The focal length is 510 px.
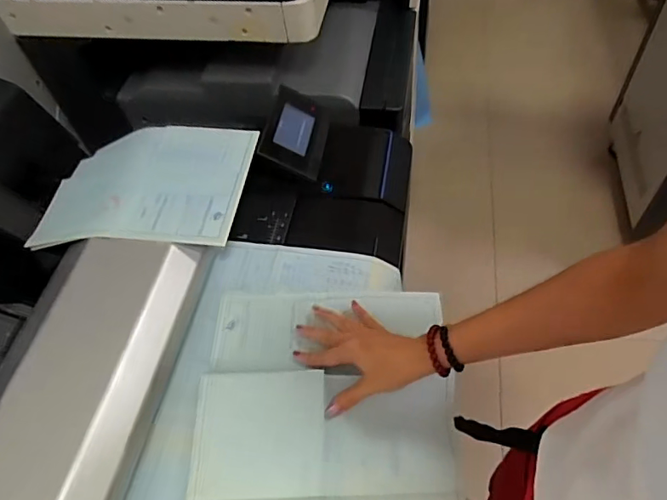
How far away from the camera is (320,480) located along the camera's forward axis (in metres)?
0.553

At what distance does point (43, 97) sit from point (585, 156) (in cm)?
178.3

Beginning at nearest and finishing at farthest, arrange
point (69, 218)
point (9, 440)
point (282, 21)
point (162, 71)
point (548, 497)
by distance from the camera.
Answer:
point (548, 497) → point (9, 440) → point (69, 218) → point (282, 21) → point (162, 71)

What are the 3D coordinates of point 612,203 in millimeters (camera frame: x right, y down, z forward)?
(1053, -175, 1853)

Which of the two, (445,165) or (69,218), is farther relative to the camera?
(445,165)

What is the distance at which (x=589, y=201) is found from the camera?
1.867 m

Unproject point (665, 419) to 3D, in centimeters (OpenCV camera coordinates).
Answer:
(17.9, 9.1, 26.4)

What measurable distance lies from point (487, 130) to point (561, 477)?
195.5cm

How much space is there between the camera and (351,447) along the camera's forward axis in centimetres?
57.0

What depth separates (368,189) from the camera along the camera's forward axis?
0.867m

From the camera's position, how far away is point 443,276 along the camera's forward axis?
196.4 cm

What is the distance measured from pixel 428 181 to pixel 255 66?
3.691ft

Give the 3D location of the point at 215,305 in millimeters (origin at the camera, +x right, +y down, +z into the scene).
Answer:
(-161, 77, 703)

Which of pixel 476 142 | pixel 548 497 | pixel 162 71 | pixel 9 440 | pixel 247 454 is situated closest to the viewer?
pixel 548 497

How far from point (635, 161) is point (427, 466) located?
64.20 inches

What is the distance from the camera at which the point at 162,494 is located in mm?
564

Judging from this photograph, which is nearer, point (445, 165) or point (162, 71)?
point (162, 71)

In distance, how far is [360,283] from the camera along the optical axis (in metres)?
0.684

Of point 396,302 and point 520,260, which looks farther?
point 520,260

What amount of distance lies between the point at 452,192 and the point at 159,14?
1323 mm

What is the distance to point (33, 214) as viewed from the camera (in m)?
0.752

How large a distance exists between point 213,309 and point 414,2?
2.940 feet

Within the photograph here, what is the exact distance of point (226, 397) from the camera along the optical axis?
0.583 meters
